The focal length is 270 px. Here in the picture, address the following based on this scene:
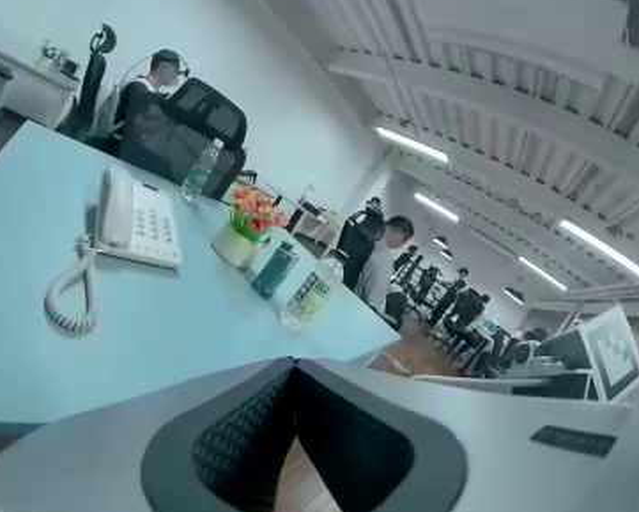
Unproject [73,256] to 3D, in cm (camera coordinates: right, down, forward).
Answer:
(-35.0, 0.9, 29.6)

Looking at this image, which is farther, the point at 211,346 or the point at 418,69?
the point at 418,69

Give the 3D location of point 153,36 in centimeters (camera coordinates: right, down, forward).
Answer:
(-162.5, -214.1, 181.8)

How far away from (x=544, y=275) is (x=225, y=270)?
5590 millimetres

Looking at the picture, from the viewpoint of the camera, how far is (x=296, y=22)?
107.14 inches

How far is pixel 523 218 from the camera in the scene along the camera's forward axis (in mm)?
4270

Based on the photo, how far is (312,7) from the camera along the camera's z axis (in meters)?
2.635

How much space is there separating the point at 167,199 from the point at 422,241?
5044 mm

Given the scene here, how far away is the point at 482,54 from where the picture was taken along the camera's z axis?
6.737 feet

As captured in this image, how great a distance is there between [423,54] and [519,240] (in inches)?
145.70

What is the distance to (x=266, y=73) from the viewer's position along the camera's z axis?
2.883m

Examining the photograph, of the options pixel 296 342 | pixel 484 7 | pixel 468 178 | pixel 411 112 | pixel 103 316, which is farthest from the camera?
pixel 468 178

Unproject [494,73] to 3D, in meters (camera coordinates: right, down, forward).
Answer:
(1.943, -1.904, 2.233)

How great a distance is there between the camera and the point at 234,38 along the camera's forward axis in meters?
2.376

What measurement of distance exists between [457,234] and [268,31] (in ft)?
14.943

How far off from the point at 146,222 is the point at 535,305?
581.5 centimetres

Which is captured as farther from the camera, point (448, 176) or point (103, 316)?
point (448, 176)

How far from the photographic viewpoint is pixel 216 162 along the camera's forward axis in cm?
97.4

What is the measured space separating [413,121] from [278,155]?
2519 mm

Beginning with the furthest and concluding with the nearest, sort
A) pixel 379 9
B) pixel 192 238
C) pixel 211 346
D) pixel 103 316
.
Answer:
pixel 379 9
pixel 192 238
pixel 211 346
pixel 103 316

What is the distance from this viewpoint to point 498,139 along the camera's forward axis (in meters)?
3.290

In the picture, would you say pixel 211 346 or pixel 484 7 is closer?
pixel 211 346

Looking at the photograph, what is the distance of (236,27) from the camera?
2315 mm
